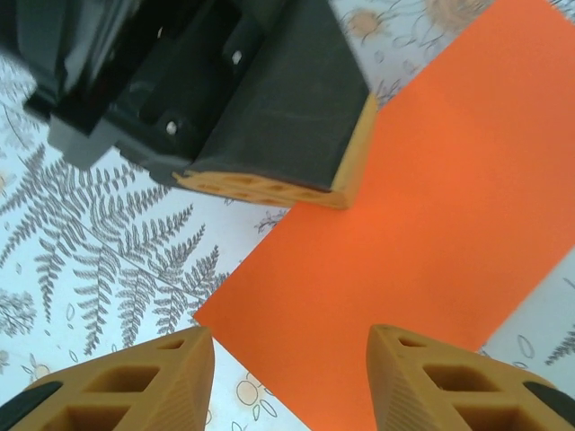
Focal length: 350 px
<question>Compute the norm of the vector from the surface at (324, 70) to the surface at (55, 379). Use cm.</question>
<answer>about 9.2 cm</answer>
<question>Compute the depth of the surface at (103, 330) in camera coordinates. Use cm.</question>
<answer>about 18.0 cm</answer>
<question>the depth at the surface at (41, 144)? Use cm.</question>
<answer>about 20.1 cm</answer>
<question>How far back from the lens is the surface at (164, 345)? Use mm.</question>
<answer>about 80 mm</answer>
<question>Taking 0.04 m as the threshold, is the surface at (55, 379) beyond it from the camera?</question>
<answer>yes</answer>
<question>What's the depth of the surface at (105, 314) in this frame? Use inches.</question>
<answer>about 7.1 in</answer>
